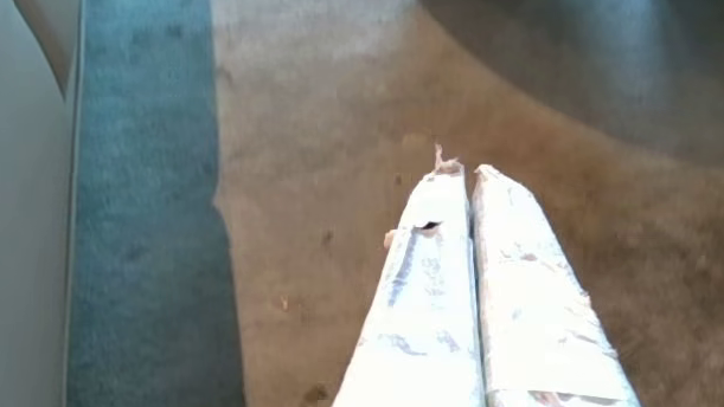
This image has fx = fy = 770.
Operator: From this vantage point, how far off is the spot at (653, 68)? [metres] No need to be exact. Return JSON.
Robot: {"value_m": 1.02}
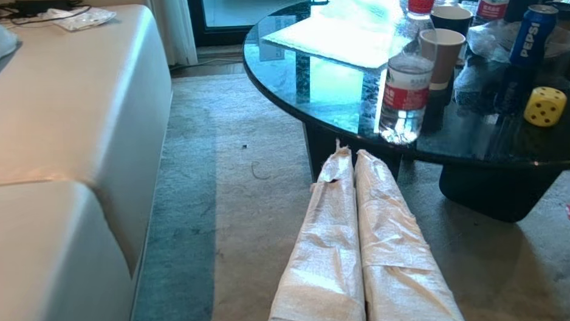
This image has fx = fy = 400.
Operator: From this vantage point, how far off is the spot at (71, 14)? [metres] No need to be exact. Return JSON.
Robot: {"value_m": 1.07}
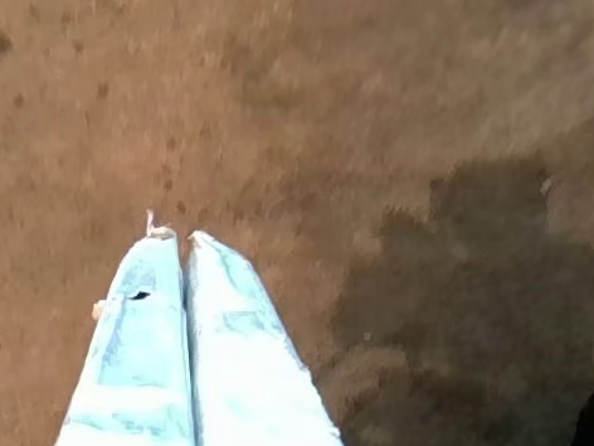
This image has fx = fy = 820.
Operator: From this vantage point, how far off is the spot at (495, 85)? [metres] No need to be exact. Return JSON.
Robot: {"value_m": 0.57}
